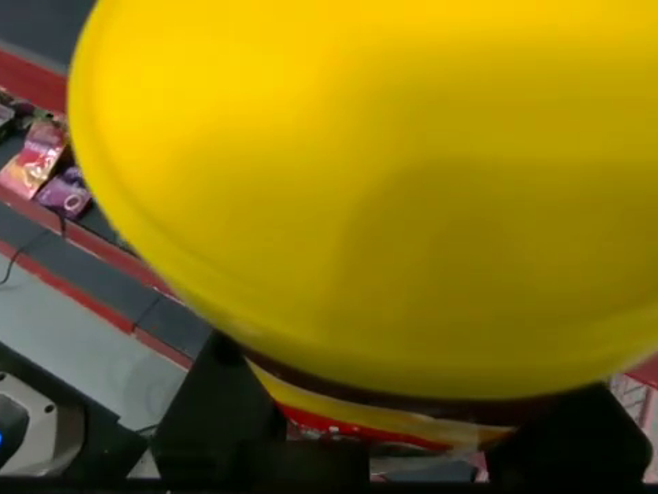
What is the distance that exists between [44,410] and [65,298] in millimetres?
1040

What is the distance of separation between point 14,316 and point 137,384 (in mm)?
442

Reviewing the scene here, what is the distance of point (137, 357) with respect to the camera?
120.1 cm

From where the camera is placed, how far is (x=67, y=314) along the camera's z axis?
127.5 cm

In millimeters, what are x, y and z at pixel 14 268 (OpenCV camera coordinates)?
(-939, 64, 1365)

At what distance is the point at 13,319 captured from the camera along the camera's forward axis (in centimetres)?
128.1

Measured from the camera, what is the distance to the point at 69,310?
128.2cm

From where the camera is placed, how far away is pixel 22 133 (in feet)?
3.170

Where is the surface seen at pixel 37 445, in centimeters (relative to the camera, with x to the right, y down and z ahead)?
(-23.8, 16.3, 37.4)

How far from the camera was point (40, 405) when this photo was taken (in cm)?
39.5

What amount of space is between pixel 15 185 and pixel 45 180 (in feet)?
0.212

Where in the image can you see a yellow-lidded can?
[421, 179]

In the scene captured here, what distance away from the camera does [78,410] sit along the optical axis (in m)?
0.397

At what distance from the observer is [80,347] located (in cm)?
122.6

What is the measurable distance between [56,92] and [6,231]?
1155mm
